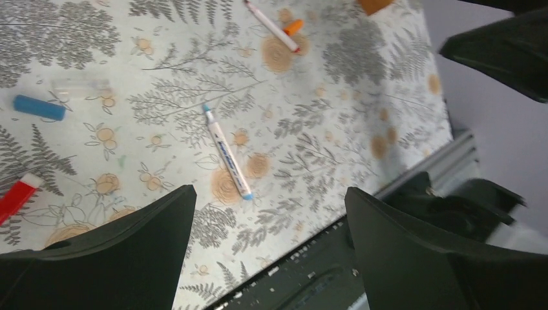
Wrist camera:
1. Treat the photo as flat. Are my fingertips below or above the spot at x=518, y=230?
above
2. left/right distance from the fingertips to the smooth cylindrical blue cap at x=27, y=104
left: 19.1 cm
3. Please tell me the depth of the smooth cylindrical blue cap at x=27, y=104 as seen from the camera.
21.4 cm
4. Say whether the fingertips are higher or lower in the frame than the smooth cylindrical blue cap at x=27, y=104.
lower
